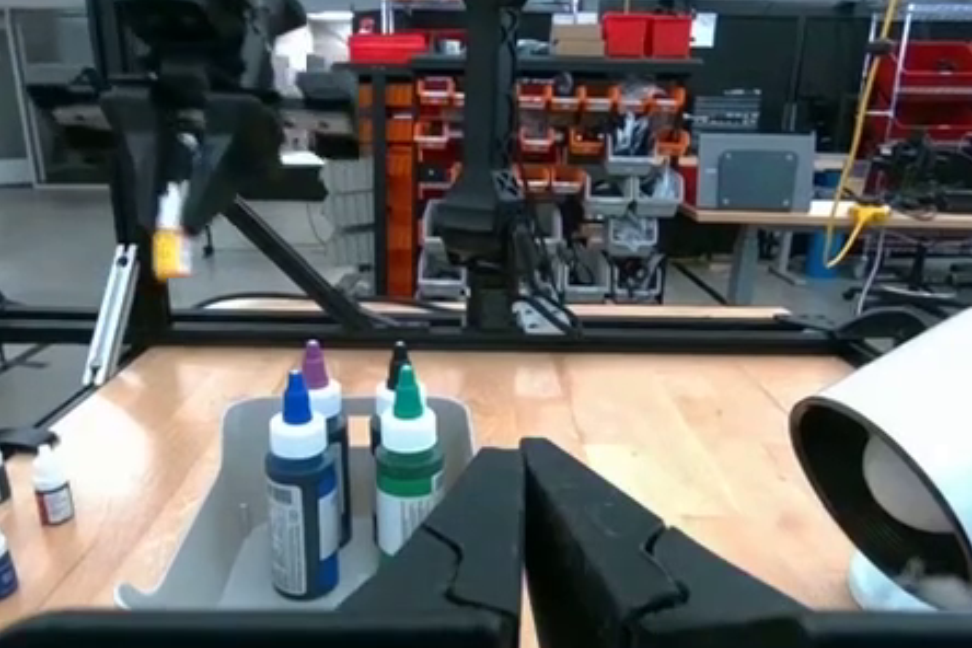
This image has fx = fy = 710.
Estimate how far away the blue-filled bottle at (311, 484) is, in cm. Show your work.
Actual span ≈ 3.3 cm
Endpoints: (268, 486), (336, 483)
Span in the image = √((336 − 268)² + (486 − 483)²) = 68 px
Distance = focal length × actual span ÷ span in the image = 710 × 3.3 ÷ 68 = 34.5 cm
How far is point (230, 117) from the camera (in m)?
0.38
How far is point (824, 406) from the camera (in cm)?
34.2
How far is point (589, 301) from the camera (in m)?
2.23
